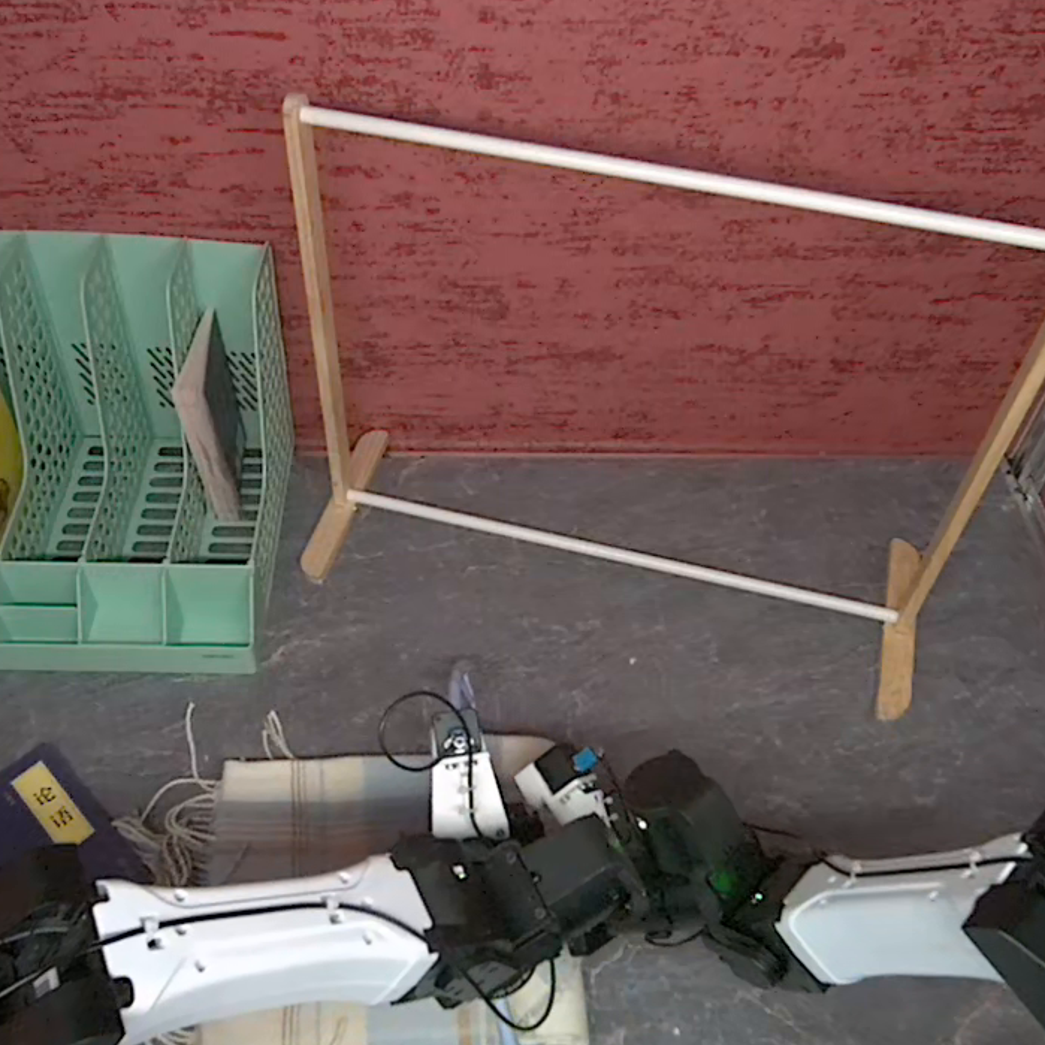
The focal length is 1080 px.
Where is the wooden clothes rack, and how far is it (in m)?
(355, 456), 1.225 m
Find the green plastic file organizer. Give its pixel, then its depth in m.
(120, 570), 1.013 m
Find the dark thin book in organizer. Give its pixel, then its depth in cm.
(205, 398), 103.2 cm
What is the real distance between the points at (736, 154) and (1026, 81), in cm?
24.6
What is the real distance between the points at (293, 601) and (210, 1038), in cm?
43.1
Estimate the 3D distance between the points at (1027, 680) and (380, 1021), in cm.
69.5
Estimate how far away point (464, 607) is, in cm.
111.1
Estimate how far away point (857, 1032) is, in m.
0.844
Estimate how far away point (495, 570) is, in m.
1.137
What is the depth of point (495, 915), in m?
0.603
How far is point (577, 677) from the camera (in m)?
1.052
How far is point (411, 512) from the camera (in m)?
1.165
